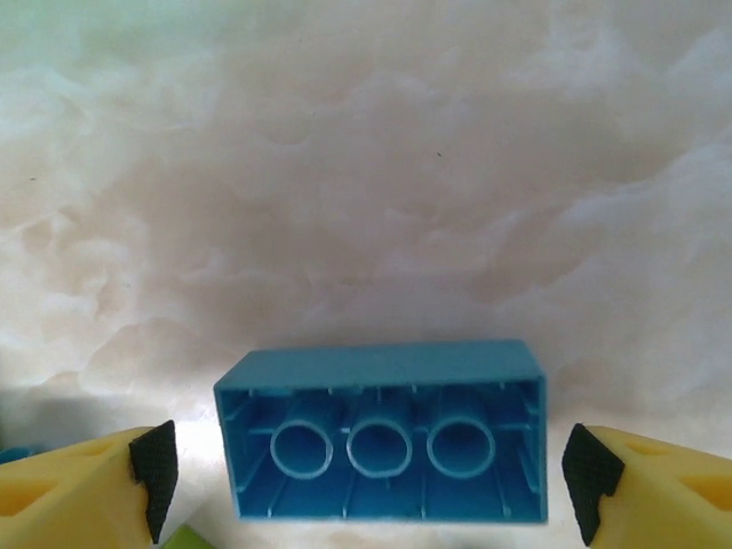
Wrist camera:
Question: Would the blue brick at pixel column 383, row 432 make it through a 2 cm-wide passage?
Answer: no

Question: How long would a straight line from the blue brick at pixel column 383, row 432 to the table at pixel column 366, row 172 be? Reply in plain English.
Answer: Around 5.7 cm, point to point.

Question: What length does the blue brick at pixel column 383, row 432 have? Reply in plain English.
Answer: Estimated 6.6 cm.

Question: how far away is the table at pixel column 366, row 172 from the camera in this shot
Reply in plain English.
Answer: 10.0 cm, roughly.

